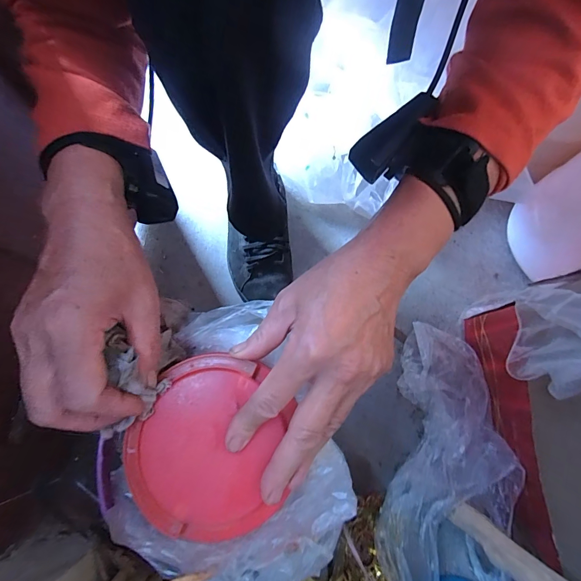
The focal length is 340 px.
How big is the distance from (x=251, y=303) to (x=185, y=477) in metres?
0.126

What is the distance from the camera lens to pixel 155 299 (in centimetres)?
22.5

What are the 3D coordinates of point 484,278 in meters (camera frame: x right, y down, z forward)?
(0.320, -0.020, 0.567)

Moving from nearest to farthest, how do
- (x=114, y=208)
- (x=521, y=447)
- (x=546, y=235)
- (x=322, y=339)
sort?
1. (x=322, y=339)
2. (x=114, y=208)
3. (x=521, y=447)
4. (x=546, y=235)

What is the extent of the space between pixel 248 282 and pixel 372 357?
1.077 ft

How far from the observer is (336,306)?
21.0cm

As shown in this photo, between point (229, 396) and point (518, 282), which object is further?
point (518, 282)

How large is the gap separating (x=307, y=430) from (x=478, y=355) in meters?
0.381

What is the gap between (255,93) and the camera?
28.5 cm

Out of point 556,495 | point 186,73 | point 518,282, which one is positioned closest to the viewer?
point 186,73

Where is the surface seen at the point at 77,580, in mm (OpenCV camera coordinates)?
(-199, 271, 321)

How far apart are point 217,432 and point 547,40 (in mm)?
325

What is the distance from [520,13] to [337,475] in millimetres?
330

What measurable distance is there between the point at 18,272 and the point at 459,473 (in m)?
0.537

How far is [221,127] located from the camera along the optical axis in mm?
321

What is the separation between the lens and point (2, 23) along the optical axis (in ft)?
0.919

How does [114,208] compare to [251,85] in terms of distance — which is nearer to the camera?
[114,208]

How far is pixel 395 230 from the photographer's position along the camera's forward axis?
22.4 centimetres

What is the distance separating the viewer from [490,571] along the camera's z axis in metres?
0.400

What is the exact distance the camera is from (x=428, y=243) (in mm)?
230

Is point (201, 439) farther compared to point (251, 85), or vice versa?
point (251, 85)

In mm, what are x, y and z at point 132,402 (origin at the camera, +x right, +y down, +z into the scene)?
(-98, 69, 212)

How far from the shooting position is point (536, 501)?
37.4 centimetres
